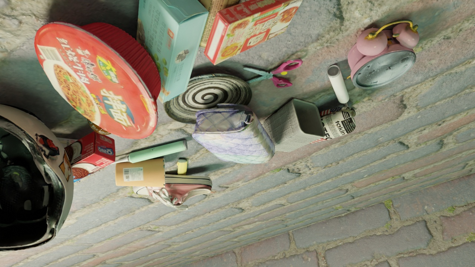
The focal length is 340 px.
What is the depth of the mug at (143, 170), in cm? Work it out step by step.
Edges: (115, 172), (165, 172)
True size across the view ≈ 12.9 cm
Apparent size = 165 − 115 = 50 px
Distance = focal length × true size ÷ apparent size = 340 × 12.9 ÷ 50 = 87.7 cm
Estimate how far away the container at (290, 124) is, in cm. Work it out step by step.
Edges: (267, 133), (319, 111)
True size across the view ≈ 13.3 cm
Apparent size = √((319 − 267)² + (133 − 111)²) = 56 px
Distance = focal length × true size ÷ apparent size = 340 × 13.3 ÷ 56 = 80.8 cm
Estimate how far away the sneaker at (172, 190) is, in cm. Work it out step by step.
Edges: (132, 187), (210, 192)
True size across the view ≈ 23.3 cm
Apparent size = √((210 − 132)² + (192 − 187)²) = 78 px
Distance = focal length × true size ÷ apparent size = 340 × 23.3 ÷ 78 = 101.6 cm
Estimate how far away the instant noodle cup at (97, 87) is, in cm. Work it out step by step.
Edges: (42, 26), (155, 129)
True size across the view ≈ 21.4 cm
Apparent size = √((155 − 42)² + (129 − 26)²) = 153 px
Distance = focal length × true size ÷ apparent size = 340 × 21.4 ÷ 153 = 47.6 cm
